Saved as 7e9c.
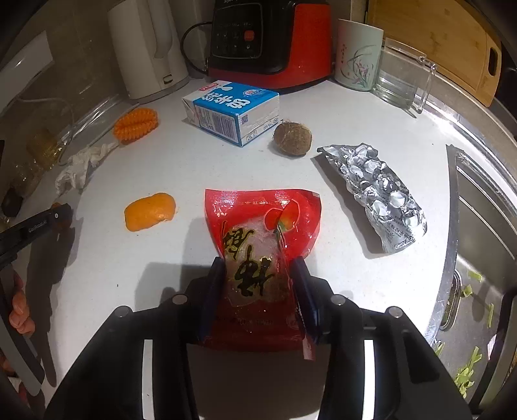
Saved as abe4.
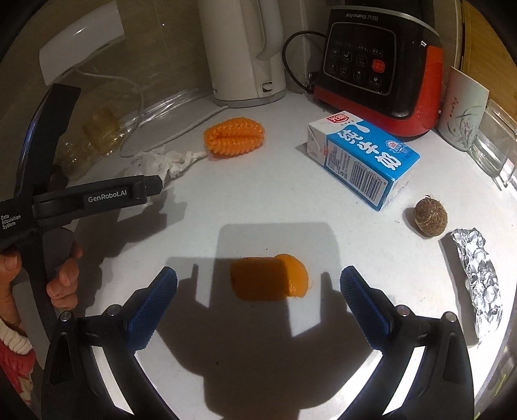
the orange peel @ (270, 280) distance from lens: 5.2 inches
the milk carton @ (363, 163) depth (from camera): 5.7 inches
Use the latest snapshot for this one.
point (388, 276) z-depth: 4.8 inches
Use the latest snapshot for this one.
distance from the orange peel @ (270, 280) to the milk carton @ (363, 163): 4.7 inches
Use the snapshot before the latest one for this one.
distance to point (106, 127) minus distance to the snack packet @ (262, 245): 6.9 inches
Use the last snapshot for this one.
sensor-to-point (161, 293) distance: 3.5 inches
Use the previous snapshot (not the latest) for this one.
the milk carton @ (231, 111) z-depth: 6.7 inches
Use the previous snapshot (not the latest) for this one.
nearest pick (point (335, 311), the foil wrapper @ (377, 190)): Point (335, 311)
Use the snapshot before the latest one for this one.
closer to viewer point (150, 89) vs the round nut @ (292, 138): The round nut @ (292, 138)
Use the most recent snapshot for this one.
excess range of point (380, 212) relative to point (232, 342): 1.8 inches
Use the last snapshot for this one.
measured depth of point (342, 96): 9.4 inches
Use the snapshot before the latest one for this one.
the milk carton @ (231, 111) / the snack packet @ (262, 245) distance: 5.1 inches
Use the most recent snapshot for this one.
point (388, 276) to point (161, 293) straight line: 6.0 inches
